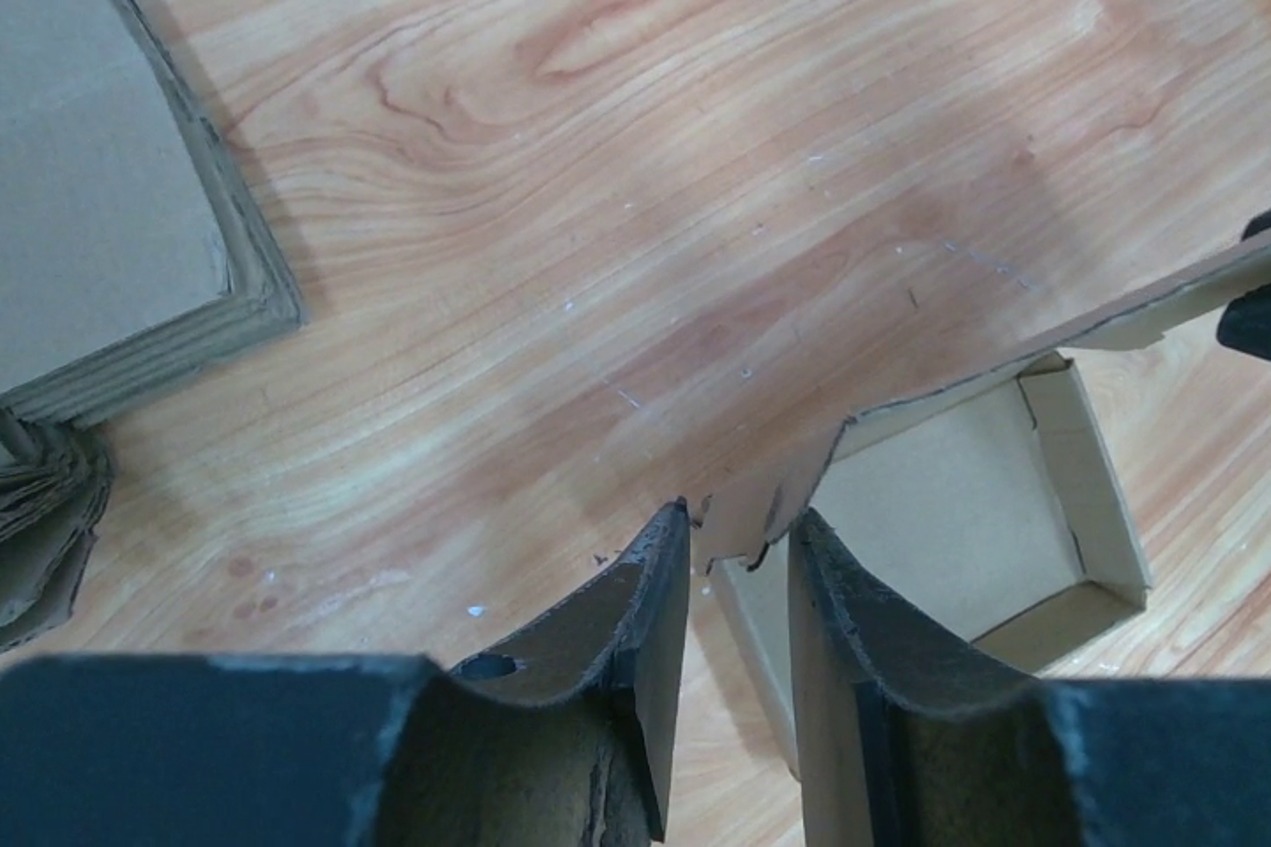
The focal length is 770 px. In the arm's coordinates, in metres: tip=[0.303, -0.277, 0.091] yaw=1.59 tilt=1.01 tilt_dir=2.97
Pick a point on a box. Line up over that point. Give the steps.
Box: pixel (959, 480)
Going straight down, the gripper lands at: (660, 512)
Error right in the picture ≈ 0.102 m
Error up in the picture ≈ 0.011 m
Picture right, in the arm's axes = (cos(yaw), sin(yaw)) = (cos(1.59), sin(1.59)) = (-0.019, 1.000)
Picture up, in the arm's axes = (-sin(yaw), cos(yaw)) = (-1.000, -0.019)
Move = error right · picture right + error up · picture up = 0.102 · (-0.019, 1.000) + 0.011 · (-1.000, -0.019) = (-0.013, 0.102) m
Goal = tip + move = (0.303, -0.277) + (-0.013, 0.102) = (0.290, -0.175) m
Length of the move = √((-0.013)² + 0.102²) = 0.103 m
Lined up to begin with (within 0.02 m)? 0.103 ≥ 0.02, so no
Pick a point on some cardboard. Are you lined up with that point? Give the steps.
Cardboard: pixel (142, 290)
Going straight down, the gripper lands at: (660, 512)
Error right in the picture ≈ -0.115 m
Error up in the picture ≈ 0.043 m
Picture right, in the arm's axes = (cos(yaw), sin(yaw)) = (cos(1.59), sin(1.59)) = (-0.019, 1.000)
Picture up, in the arm's axes = (-sin(yaw), cos(yaw)) = (-1.000, -0.019)
Move = error right · picture right + error up · picture up = -0.115 · (-0.019, 1.000) + 0.043 · (-1.000, -0.019) = (-0.041, -0.116) m
Goal = tip + move = (0.303, -0.277) + (-0.041, -0.116) = (0.262, -0.393) m
Length of the move = √((-0.041)² + (-0.116)²) = 0.123 m
Lined up (within 0.02 m)? 0.123 ≥ 0.02, so no
